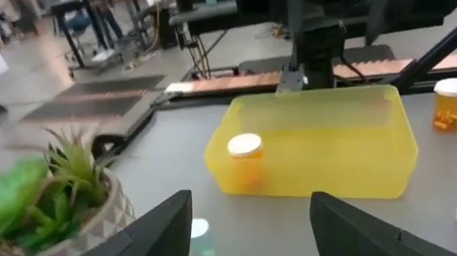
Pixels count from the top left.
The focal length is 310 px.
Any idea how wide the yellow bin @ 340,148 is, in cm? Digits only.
25.2
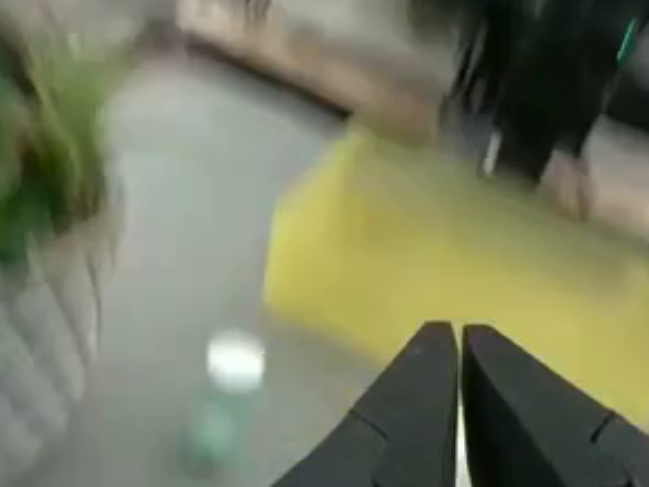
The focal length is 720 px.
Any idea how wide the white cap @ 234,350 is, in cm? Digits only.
2.4
